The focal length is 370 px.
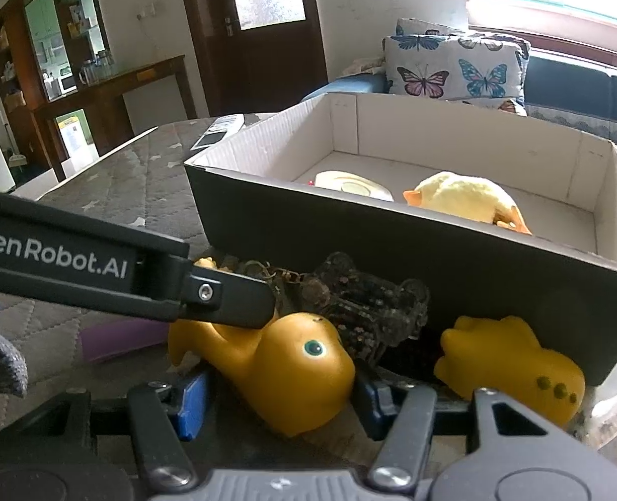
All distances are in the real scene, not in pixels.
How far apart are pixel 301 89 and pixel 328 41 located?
1.445 ft

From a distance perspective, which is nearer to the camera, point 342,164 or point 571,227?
point 571,227

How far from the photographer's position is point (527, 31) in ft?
5.33

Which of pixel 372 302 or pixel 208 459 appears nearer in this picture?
pixel 208 459

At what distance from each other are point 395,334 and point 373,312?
0.58 inches

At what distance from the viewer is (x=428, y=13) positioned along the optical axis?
155.5 cm

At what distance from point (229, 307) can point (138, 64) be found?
284.5cm

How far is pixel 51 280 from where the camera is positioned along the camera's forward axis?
0.07 m

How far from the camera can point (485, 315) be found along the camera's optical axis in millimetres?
161

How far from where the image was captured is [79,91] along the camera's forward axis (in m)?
1.74

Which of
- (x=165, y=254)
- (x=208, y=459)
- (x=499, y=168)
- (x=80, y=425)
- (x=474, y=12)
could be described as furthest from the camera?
(x=474, y=12)

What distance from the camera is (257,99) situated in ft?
7.83

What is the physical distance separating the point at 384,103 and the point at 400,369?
0.26m

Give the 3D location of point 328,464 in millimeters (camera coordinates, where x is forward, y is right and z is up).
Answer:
(137, 10, -88)

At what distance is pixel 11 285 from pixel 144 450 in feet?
0.14

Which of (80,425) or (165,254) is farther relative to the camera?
(165,254)

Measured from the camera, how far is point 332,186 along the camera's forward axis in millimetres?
262

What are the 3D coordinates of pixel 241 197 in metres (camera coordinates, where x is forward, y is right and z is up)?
(0.219, -0.040, 0.032)

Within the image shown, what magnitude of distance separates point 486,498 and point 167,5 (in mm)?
2734

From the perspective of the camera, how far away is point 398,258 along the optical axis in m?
0.17

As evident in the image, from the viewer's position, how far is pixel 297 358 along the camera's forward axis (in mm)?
113

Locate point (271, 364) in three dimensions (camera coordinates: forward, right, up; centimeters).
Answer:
(11.5, -1.2, -3.6)

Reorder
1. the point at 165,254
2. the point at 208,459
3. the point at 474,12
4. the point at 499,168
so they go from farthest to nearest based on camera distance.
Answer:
the point at 474,12, the point at 499,168, the point at 208,459, the point at 165,254
